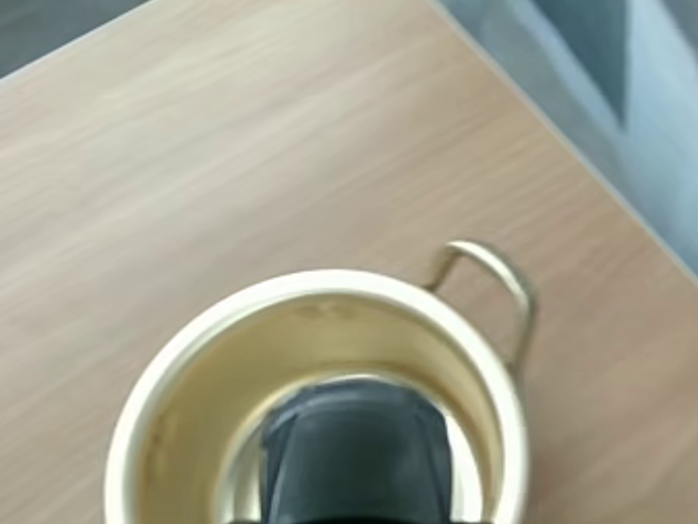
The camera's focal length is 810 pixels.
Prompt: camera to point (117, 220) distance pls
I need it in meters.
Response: Maybe 0.455 meters.

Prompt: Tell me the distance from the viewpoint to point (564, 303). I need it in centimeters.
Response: Close to 35.5 centimeters.

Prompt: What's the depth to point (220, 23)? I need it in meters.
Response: Point (220, 23) sits about 0.481 meters away.

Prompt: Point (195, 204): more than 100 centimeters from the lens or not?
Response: no

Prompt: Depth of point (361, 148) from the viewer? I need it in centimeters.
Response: 41.7 centimeters from the camera.

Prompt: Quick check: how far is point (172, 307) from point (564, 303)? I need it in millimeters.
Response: Somewhere around 197 millimeters.

